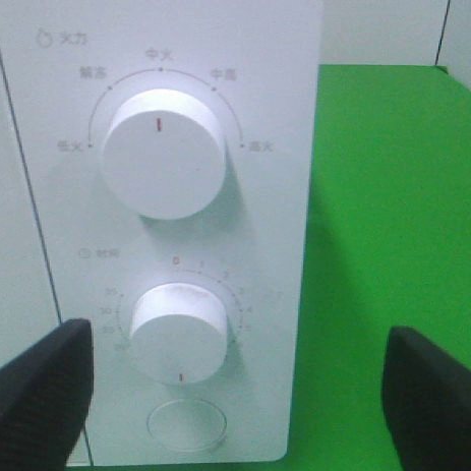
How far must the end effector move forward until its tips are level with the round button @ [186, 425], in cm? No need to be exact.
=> I'd say 9 cm.
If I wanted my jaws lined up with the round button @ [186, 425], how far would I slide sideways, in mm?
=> I'd say 25 mm to the left.
